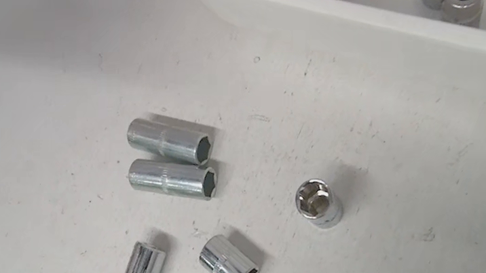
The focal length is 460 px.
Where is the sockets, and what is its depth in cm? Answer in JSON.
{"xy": [172, 164], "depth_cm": 24.2}
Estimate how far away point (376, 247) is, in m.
0.200
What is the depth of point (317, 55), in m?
0.226
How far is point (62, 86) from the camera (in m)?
0.295
